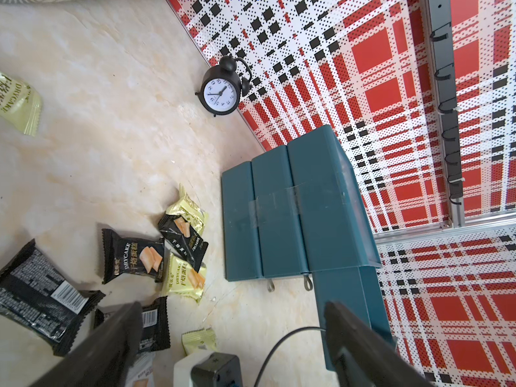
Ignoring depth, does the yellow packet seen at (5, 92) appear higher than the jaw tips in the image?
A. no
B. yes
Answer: B
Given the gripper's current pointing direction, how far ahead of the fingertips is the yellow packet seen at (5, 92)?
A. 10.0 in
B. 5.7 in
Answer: B
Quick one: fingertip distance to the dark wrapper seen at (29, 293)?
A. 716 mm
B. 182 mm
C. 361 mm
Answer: B
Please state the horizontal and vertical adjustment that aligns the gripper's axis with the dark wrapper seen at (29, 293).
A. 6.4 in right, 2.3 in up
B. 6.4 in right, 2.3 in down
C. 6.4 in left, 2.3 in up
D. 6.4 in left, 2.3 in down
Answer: D
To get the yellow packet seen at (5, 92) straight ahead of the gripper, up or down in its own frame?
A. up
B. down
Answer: A
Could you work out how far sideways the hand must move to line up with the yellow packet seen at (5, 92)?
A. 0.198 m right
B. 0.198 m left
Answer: B
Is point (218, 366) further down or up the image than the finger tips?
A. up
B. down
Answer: B
